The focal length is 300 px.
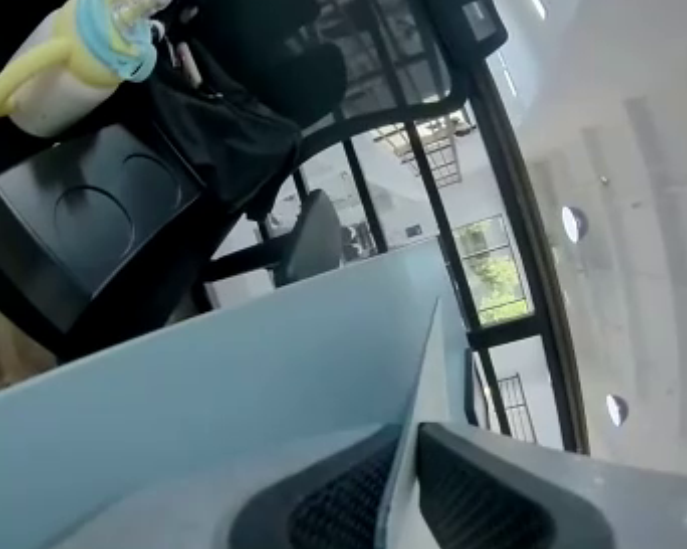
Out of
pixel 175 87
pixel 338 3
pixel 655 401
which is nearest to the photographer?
pixel 175 87

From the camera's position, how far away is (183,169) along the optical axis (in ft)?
1.28

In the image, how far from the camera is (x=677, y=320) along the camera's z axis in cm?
257.4

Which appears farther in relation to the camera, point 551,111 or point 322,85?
point 551,111

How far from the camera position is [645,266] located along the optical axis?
3071mm

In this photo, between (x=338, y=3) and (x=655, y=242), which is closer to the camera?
(x=338, y=3)

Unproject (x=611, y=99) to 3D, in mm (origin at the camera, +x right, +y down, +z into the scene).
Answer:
(3282, -2315, 2568)

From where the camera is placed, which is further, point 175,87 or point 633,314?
point 633,314

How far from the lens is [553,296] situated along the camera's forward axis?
630mm

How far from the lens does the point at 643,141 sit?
96.48 inches

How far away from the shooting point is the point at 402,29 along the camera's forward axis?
0.53 m

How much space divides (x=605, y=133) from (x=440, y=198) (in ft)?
15.18

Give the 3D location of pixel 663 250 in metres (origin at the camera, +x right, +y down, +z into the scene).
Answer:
(4.220, -0.347, 2.636)

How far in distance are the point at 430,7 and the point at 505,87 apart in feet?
15.67

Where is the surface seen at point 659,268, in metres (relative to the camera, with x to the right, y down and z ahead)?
(4.326, -0.096, 2.776)

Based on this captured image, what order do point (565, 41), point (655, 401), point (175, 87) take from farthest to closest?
point (655, 401)
point (565, 41)
point (175, 87)

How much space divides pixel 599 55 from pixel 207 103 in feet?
11.65

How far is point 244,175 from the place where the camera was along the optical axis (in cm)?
45.3

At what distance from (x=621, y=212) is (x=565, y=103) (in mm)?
1921

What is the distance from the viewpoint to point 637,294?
3401mm

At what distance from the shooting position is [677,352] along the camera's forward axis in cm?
263.9

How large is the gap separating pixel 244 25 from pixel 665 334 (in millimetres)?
5639

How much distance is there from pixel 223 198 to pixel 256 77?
257 millimetres
